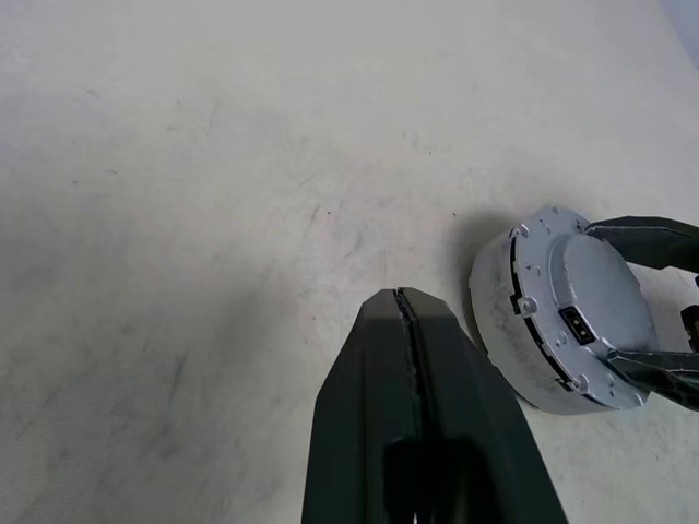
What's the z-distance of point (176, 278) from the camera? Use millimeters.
145 millimeters or so.

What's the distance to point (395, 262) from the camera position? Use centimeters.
I'd estimate 19.4 centimeters.

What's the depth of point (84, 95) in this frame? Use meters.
Approximately 0.157 meters.

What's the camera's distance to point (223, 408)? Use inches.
It's roughly 5.4 inches from the lens.

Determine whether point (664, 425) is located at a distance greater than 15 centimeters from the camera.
Yep

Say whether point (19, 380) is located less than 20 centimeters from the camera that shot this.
Yep

